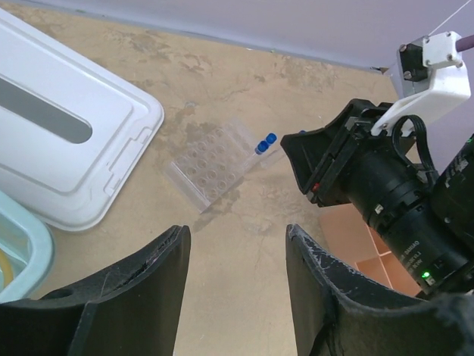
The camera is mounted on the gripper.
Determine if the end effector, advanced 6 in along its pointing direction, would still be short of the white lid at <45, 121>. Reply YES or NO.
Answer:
YES
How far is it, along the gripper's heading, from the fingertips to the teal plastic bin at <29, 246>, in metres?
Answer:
Approximately 0.030 m.
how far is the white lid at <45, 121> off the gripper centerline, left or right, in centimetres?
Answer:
About 23.4 cm to the left.
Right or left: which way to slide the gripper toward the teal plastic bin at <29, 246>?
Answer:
The answer is left.
